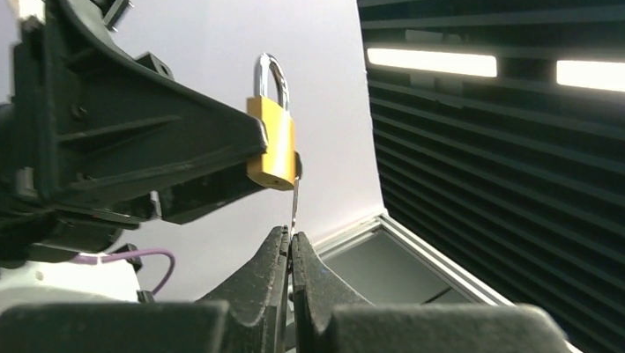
Quick one: depth of point (502, 188)?
approximately 2.88 metres

How far away from the viewer does point (498, 90) sit?
approximately 2.47 metres

At what distance from the camera does point (416, 253) appear?
approximately 0.83 metres

Tell me the distance from the viewpoint to point (561, 201).
approximately 2.49 metres

Which is the more faraway one, point (224, 220) or point (553, 251)?
point (553, 251)

